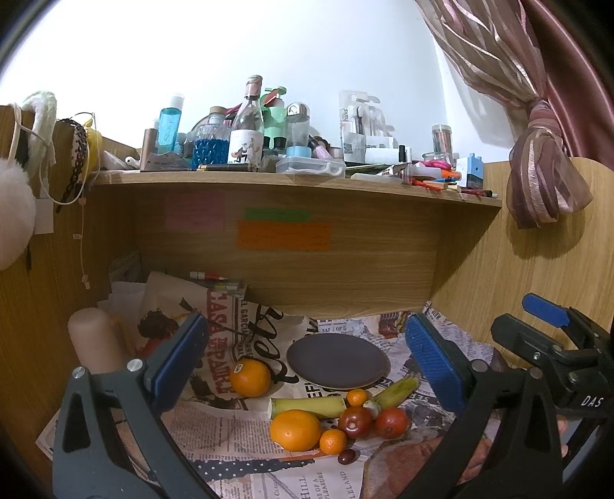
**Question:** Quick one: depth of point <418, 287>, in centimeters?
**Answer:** 59.8 cm from the camera.

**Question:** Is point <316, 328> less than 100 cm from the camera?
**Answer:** yes

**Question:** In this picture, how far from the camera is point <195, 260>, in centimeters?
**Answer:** It's about 49.6 cm away.

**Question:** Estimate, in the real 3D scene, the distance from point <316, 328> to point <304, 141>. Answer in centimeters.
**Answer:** Best guess: 41.5 cm.

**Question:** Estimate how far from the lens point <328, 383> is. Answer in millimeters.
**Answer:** Around 348 mm.

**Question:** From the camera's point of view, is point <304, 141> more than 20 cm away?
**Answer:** yes

